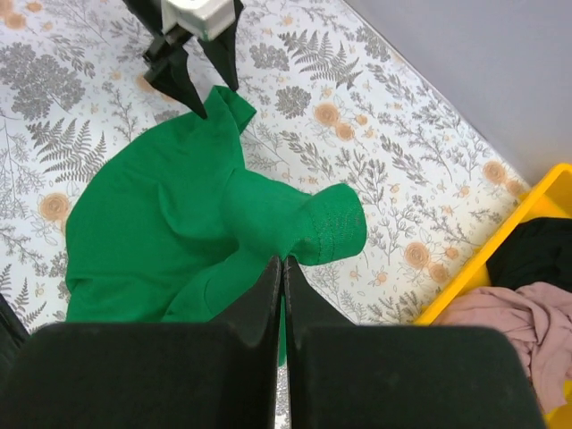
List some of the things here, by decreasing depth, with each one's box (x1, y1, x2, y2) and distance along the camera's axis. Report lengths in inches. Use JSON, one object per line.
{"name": "yellow plastic bin", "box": [416, 164, 572, 429], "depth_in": 21.8}
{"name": "black cloth", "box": [486, 217, 572, 292], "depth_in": 19.4}
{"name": "pink cloth", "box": [433, 282, 572, 413], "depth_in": 17.2}

